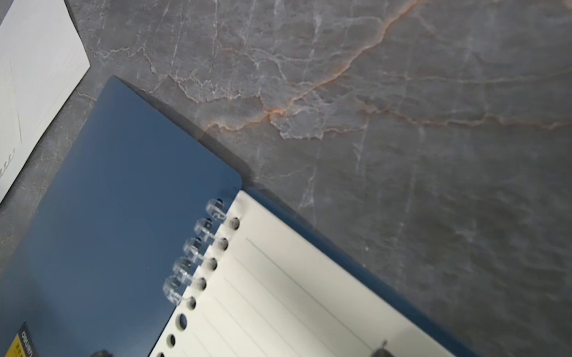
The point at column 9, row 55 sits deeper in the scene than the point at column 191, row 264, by 18.6 cm.
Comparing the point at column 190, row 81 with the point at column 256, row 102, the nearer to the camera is the point at column 256, row 102.
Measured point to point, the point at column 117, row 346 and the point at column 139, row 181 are 8.1 cm apart.
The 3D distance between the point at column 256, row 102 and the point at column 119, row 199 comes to 10.0 cm.
